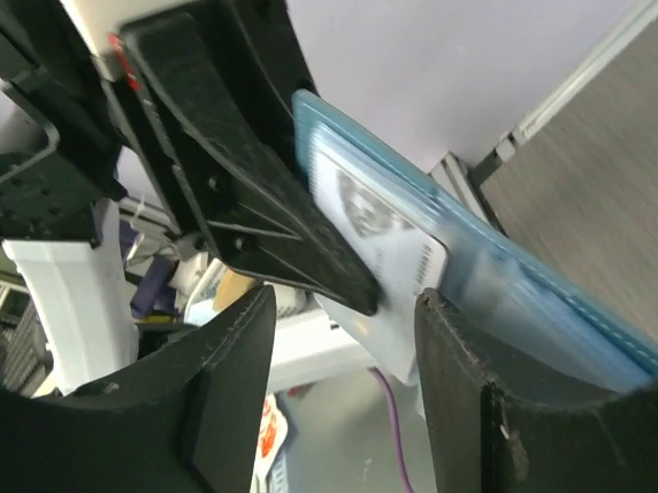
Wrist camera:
In the direction the fingers point, how far is the whitish credit card seen at 403,255 ahead of the jaws in cm?
Answer: Measured along the approach axis, the fingertips are short of the whitish credit card seen at 403,255 by 1.2 centimeters.
is the whitish credit card seen at 403,255 more right than the gripper fingers
Answer yes or no.
Answer: Yes.
